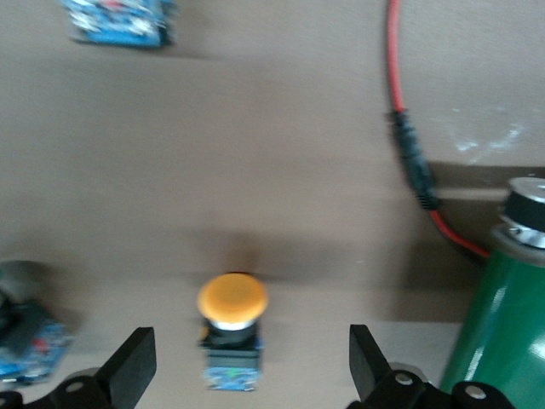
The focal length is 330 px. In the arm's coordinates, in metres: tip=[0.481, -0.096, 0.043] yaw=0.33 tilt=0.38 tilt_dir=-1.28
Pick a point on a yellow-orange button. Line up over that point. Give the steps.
Yellow-orange button: pixel (232, 328)
Spot straight below the gripper: (260, 267)
Gap right in the picture: about -0.016 m
Gap up in the picture: about -0.022 m
Picture right, in the arm's axes = (cos(yaw), sin(yaw)) = (cos(0.33), sin(0.33)) = (0.946, 0.324)
Picture up, in the arm's axes = (-sin(yaw), cos(yaw)) = (-0.324, 0.946)
Move = gap right * picture right + gap up * picture up = -0.016 * (0.946, 0.324) + (-0.022) * (-0.324, 0.946) = (-0.008, -0.026) m
Target = tip + move = (0.481, -0.096) + (-0.008, -0.026) = (0.473, -0.122) m
Length of the move = sqrt((-0.008)^2 + (-0.026)^2) = 0.027 m
Lined up before the move (within 0.02 m)? 0.027 >= 0.02, so no
